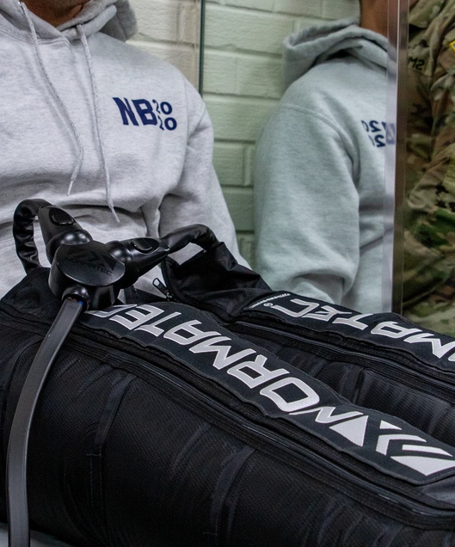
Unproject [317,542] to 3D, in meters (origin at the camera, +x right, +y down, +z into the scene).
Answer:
(0.07, 0.19, 0.80)

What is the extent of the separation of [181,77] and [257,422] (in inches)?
37.6

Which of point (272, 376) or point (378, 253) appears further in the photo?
point (378, 253)

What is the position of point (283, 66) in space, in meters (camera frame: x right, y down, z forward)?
(0.10, -0.37, 1.92)

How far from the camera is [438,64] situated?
5.51 ft

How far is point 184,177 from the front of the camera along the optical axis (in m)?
1.71

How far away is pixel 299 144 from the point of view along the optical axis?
1850 millimetres

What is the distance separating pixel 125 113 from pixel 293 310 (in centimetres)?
50

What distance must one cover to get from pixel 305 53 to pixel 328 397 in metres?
1.05

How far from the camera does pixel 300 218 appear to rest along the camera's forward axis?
1.84m

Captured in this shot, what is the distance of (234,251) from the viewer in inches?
67.8

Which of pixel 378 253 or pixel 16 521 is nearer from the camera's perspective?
pixel 16 521

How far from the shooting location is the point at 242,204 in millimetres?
1955

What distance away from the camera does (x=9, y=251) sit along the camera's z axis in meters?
1.45

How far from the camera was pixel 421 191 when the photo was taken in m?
1.69

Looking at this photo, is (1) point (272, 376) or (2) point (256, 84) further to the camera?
(2) point (256, 84)

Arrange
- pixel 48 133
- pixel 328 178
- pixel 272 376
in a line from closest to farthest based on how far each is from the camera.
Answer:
pixel 272 376, pixel 48 133, pixel 328 178

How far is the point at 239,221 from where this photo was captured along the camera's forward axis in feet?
6.40

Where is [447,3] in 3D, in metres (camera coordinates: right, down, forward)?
(0.35, -0.43, 1.72)

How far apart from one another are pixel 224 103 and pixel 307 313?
76cm

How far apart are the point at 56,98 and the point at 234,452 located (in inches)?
31.7

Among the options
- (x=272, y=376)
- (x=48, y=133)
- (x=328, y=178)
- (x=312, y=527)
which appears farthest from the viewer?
(x=328, y=178)

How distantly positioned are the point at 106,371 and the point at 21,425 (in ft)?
0.33
